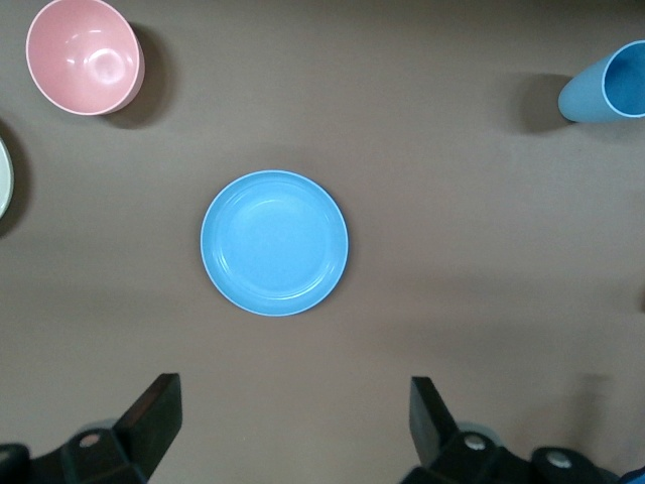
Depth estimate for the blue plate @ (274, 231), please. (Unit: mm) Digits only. 539
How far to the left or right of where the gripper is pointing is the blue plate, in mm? 55 left
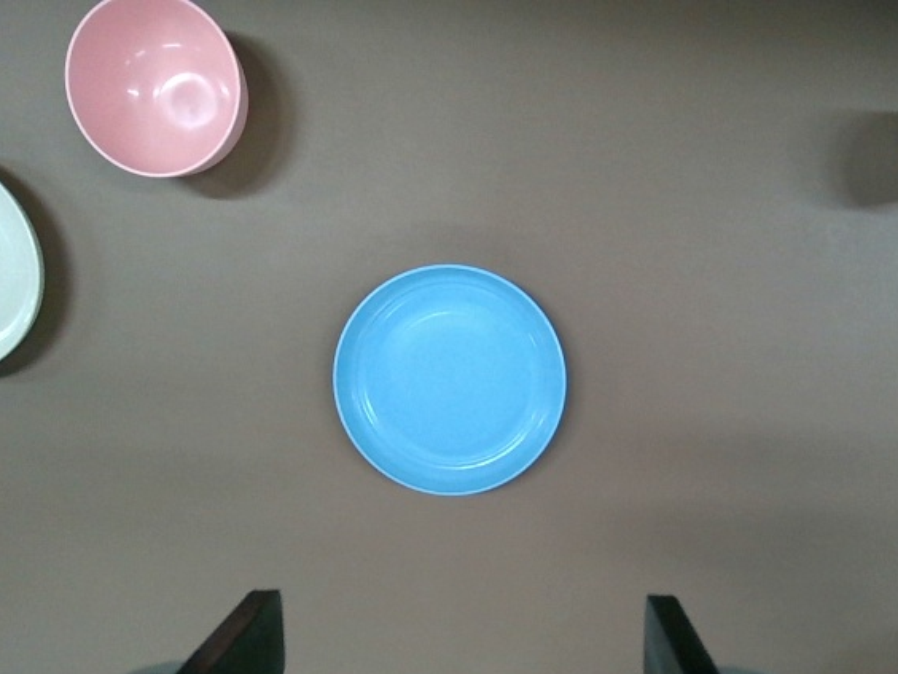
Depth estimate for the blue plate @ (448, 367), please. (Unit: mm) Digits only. 540
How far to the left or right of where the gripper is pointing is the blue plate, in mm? 40 left
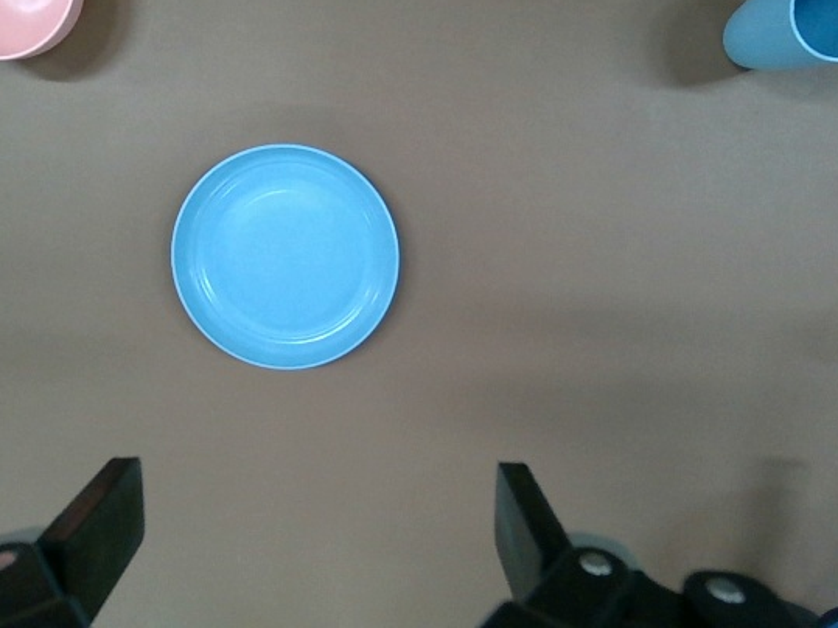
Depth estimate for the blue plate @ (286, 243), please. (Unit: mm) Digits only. 540
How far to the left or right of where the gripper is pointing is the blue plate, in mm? 55 left
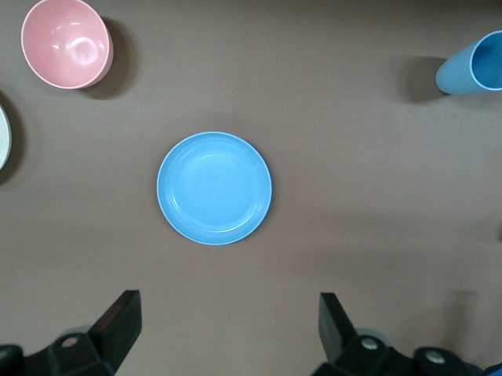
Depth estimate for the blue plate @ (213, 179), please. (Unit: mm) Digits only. 539
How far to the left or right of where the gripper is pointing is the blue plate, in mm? 55 left
